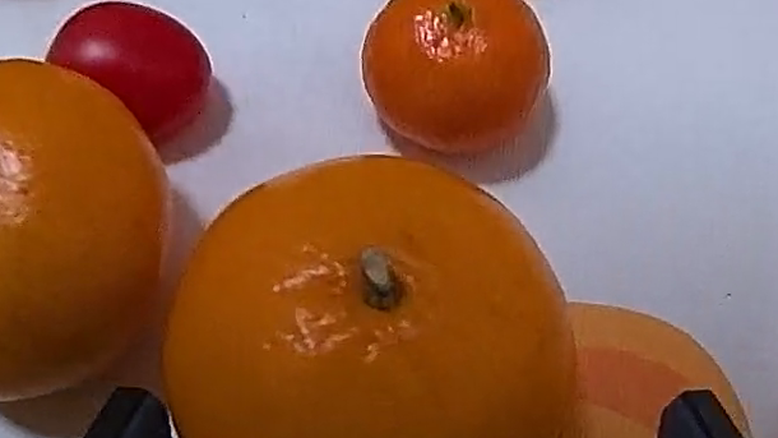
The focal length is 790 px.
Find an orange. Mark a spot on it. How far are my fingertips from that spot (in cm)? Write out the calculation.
Where the fingertips would meet: at (412, 412), depth ≈ 12.9 cm
Orange: at (369, 346), depth ≈ 9.4 cm
Forward = object depth - fingertip depth = 9.4 - 12.9 = -3.5 cm
Right of the fingertips ≈ -0.6 cm
Down from the fingertips ≈ -1.8 cm
Distance = sqrt(forward^2 + right^2 + down^2) = sqrt((-3.5)^2 + (-0.6)^2 + (-1.8)^2) = 4.0 cm
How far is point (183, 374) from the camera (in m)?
0.103
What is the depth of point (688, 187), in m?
0.162
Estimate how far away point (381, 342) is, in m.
0.094
